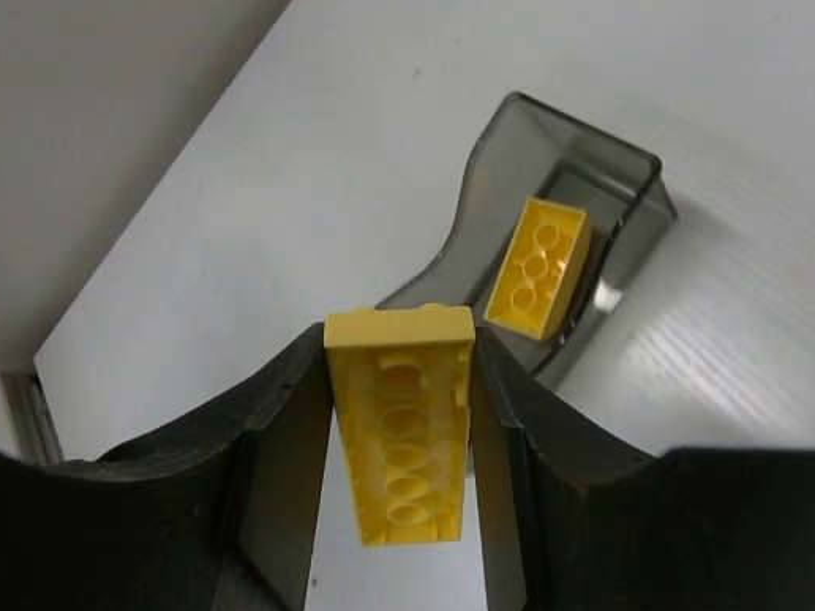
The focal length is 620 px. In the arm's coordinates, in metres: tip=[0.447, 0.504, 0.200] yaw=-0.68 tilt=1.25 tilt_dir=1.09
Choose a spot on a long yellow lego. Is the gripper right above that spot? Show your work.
Long yellow lego: at (400, 444)
Going straight down, the gripper lands at: (402, 338)
Gap right in the image ≈ -0.005 m
Gap up in the image ≈ -0.024 m
Image right, in the arm's axes = (cos(yaw), sin(yaw)) = (cos(-0.68), sin(-0.68)) = (0.778, -0.629)
Image up, in the arm's axes = (-sin(yaw), cos(yaw)) = (0.629, 0.778)
Move = gap right × image right + gap up × image up = -0.005 × (0.778, -0.629) + (-0.024) × (0.629, 0.778) = (-0.019, -0.016) m
Target = tip + move = (0.447, 0.504) + (-0.019, -0.016) = (0.428, 0.488) m
Distance to move = √((-0.019)² + (-0.016)²) = 0.025 m
Lined up (within 0.02 m)? 0.025 ≥ 0.02, so no
